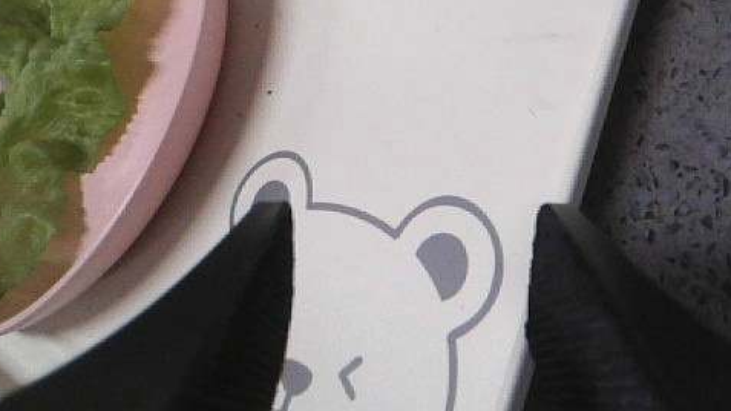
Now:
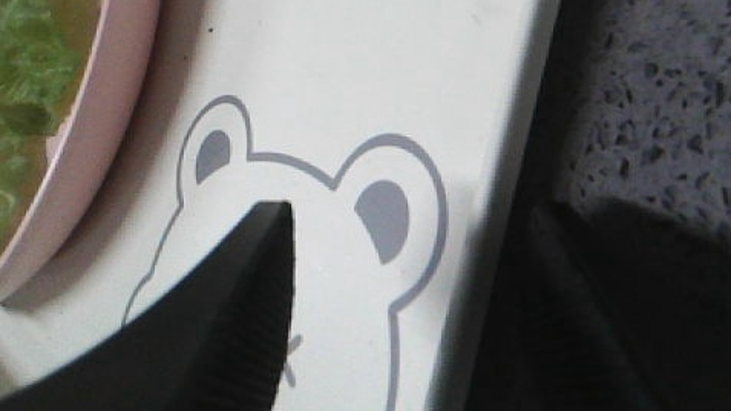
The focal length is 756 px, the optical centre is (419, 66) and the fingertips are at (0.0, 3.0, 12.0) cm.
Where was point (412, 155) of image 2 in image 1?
[472, 215]
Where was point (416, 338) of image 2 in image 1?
[473, 360]
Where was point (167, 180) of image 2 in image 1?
[219, 220]
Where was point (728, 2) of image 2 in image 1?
out of view
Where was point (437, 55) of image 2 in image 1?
[497, 138]
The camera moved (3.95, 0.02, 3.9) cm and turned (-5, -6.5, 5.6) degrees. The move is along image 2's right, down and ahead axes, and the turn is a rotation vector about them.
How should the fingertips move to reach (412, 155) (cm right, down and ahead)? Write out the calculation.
Same point in image 1: (472, 215)
Lens distortion: small
Without the rotation = (472, 215) rotated by (5, 6.5, -5.6) degrees = (569, 139)
Disparity in x = 569 − 412 = 157 px
Pixels from centre = 569 − 419 = 150 px
Depth = (focal length × move right − pixels from centre × move ahead) ÷ disparity = (756 × 3.95 − 150 × 3.9) ÷ 157 = (2986.2 − 585) ÷ 157 = 2401.2 ÷ 157 = 15.3 cm
Right of the camera = (x − centre x) × depth ÷ focal length = (412 − 419) × 15.3 ÷ 756 = -0.1 cm
Down from the camera = (y − centre y) × depth ÷ focal length = (155 − 66) × 15.3 ÷ 756 = 1.8 cm
From the fingertips = (right, down, depth) − fingertips = (-0.1, 1.8, 15.3) − (0.0, 3.0, 12.0) = (-0.1, -1.2, 3.3) cm
If I closed now, would that point be between the fingertips? no
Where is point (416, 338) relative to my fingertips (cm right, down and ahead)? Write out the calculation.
Same point in image 1: (473, 360)
Lens distortion: small
Without the rotation = (473, 360) rotated by (5, 6.5, -5.6) degrees = (582, 280)
Disparity in x = 582 − 416 = 166 px
Pixels from centre = 582 − 419 = 163 px
Depth = (focal length × move right − pixels from centre × move ahead) ÷ disparity = (756 × 3.95 − 163 × 3.9) ÷ 166 = (2986.2 − 635.7) ÷ 166 = 2350.5 ÷ 166 = 14.2 cm
Right of the camera = (x − centre x) × depth ÷ focal length = (416 − 419) × 14.2 ÷ 756 = -0.1 cm
Down from the camera = (y − centre y) × depth ÷ focal length = (338 − 66) × 14.2 ÷ 756 = 5.1 cm
From the fingertips = (right, down, depth) − fingertips = (-0.1, 5.1, 14.2) − (0.0, 3.0, 12.0) = (-0.1, 2.1, 2.2) cm
If I closed now, would that point be between the fingertips? no
